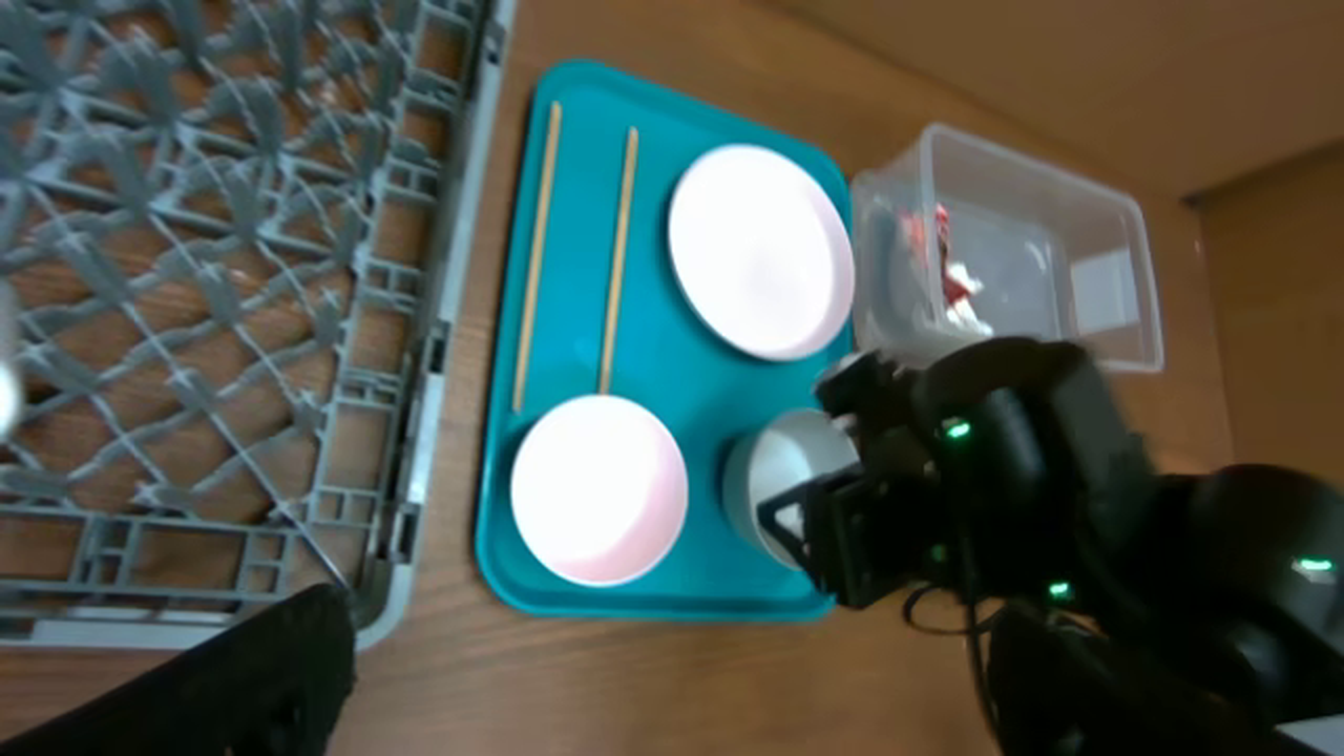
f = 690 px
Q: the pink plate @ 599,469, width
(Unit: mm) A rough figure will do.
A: 118mm
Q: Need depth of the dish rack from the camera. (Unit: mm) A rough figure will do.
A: 409mm
